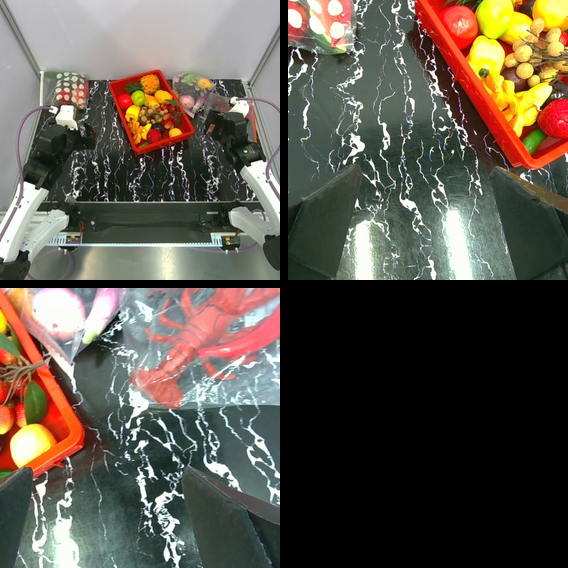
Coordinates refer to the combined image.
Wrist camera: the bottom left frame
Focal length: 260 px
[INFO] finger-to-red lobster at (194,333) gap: 30.9 centimetres
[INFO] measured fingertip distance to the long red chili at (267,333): 34.0 centimetres
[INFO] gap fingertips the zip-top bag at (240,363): 30.6 centimetres
